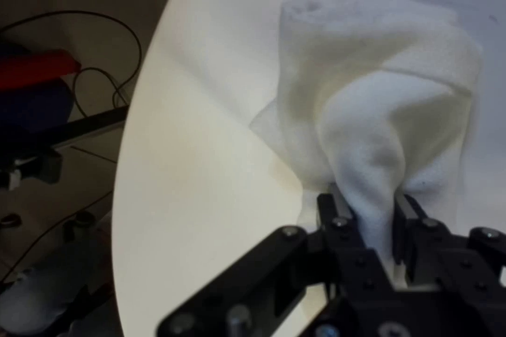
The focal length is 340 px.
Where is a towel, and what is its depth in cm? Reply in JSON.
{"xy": [362, 122], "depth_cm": 14.1}
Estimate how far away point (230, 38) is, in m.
0.18
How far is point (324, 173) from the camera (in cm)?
17.2
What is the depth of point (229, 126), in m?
0.20
